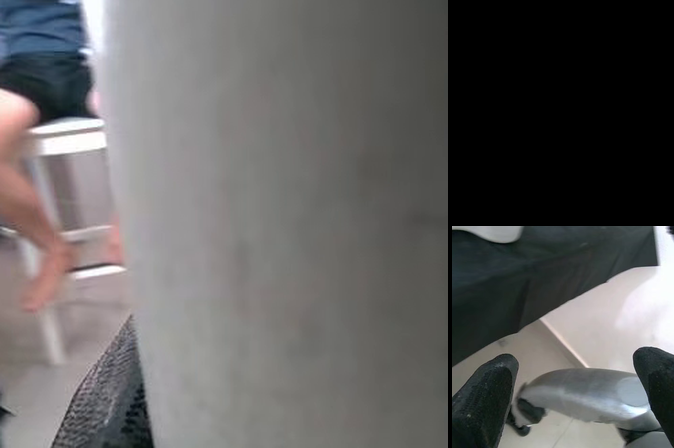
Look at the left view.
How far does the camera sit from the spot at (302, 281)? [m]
0.049m
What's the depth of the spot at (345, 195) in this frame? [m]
0.045m
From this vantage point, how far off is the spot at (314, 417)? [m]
0.054m
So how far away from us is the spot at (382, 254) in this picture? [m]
0.046m
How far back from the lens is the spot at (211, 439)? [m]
0.060m
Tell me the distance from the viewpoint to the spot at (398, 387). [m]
0.051m
